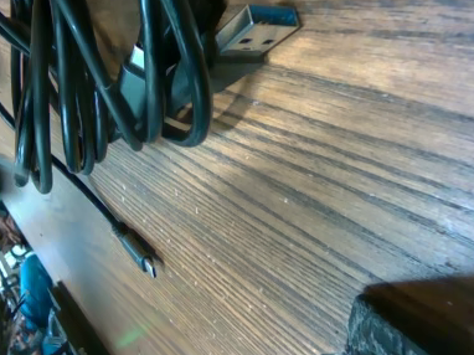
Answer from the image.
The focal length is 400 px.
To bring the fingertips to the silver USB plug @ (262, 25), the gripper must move 1.5 cm right, 6.3 cm up and 1.0 cm forward.
